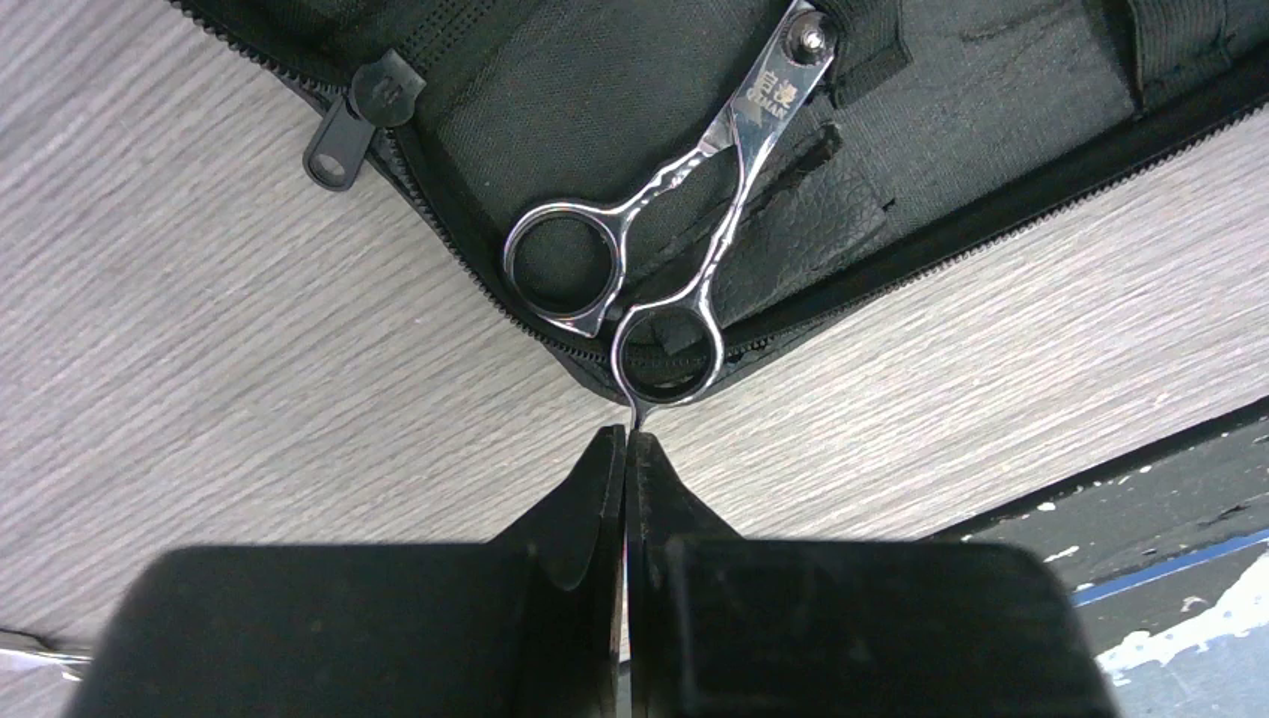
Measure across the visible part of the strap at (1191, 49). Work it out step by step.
Physical span ≈ 1.7 cm
Edges: (1137, 55), (1226, 46)
Span in pixels = √((1226 - 1137)² + (55 - 46)²) = 89 px
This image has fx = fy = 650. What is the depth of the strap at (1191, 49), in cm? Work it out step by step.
Distance = focal length · physical span / span in pixels = 650 · 1.7 / 89 = 12.4 cm
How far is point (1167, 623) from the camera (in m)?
0.25
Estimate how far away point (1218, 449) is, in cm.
20.2
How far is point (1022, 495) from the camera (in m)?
0.21
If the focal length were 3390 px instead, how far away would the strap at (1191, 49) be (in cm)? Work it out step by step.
Distance = focal length · physical span / span in pixels = 3390 · 1.7 / 89 = 64.8 cm
